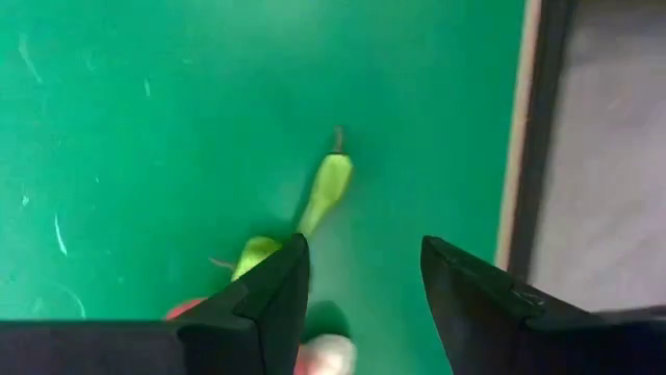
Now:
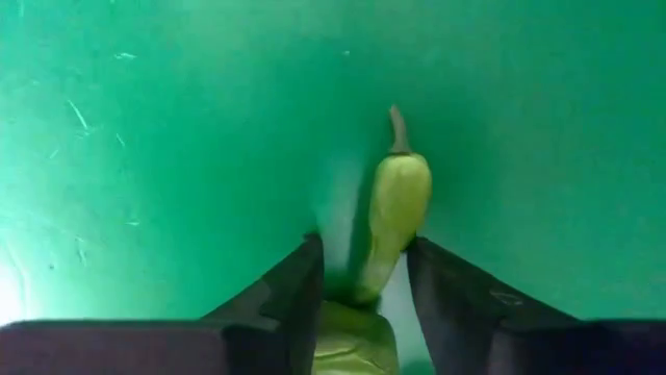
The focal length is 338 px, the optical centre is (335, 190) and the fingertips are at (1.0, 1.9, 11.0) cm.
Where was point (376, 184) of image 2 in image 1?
[318, 172]
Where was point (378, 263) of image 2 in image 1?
[310, 217]
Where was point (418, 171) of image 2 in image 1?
[346, 164]
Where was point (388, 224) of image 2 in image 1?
[323, 193]
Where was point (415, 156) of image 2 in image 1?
[346, 156]
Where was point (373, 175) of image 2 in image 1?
[313, 170]
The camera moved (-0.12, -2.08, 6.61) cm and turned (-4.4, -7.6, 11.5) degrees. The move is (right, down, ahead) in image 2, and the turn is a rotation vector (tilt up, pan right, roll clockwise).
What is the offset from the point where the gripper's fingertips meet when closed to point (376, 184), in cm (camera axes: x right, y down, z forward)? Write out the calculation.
Same point in image 1: (318, 172)
Lens distortion: small
With the camera's turn undone = (318, 172) rotated by (4.4, 7.6, -11.5) degrees = (357, 145)
Shift in y = 145 − 184 = -39 px
Pixels from centre = 145 − 190 = -45 px
Depth = (focal length × move down − pixels from centre × move ahead) ÷ shift = (338 × (-2.08) − (-45) × 6.61) ÷ (-39) = (-703.04 − (-297.45)) ÷ (-39) = -405.59 ÷ (-39) = 10.4 cm
Right of the camera = (x − centre x) × depth ÷ focal length = (376 − 335) × 10.4 ÷ 338 = 1.3 cm
Down from the camera = (y − centre y) × depth ÷ focal length = (184 − 190) × 10.4 ÷ 338 = -0.2 cm
From the fingertips = (right, down, depth) − fingertips = (1.3, -0.2, 10.4) − (1.0, 1.9, 11.0) = (0.3, -2.1, -0.6) cm
Would closing now pinch that exact spot? no
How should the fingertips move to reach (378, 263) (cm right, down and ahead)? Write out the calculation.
Same point in image 1: (310, 217)
Lens distortion: small
With the camera's turn undone = (310, 217) rotated by (4.4, 7.6, -11.5) degrees = (358, 191)
Shift in y = 191 − 263 = -72 px
Pixels from centre = 191 − 190 = 1 px
Depth = (focal length × move down − pixels from centre × move ahead) ÷ shift = (338 × (-2.08) − 1 × 6.61) ÷ (-72) = (-703.04 − 6.61) ÷ (-72) = -709.65 ÷ (-72) = 9.9 cm
Right of the camera = (x − centre x) × depth ÷ focal length = (378 − 335) × 9.9 ÷ 338 = 1.3 cm
Down from the camera = (y − centre y) × depth ÷ focal length = (263 − 190) × 9.9 ÷ 338 = 2.1 cm
From the fingertips = (right, down, depth) − fingertips = (1.3, 2.1, 9.9) − (1.0, 1.9, 11.0) = (0.3, 0.2, -1.1) cm
Would closing now pinch that exact spot? yes
